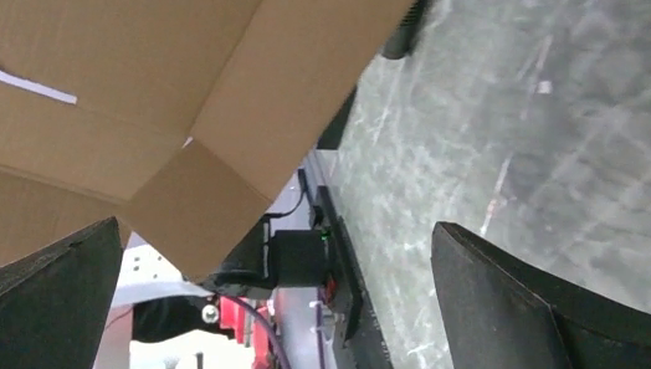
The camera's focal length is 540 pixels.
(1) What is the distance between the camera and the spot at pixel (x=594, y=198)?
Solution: 0.208 m
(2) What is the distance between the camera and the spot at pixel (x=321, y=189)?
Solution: 0.666 m
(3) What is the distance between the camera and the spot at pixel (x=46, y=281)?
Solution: 0.102 m
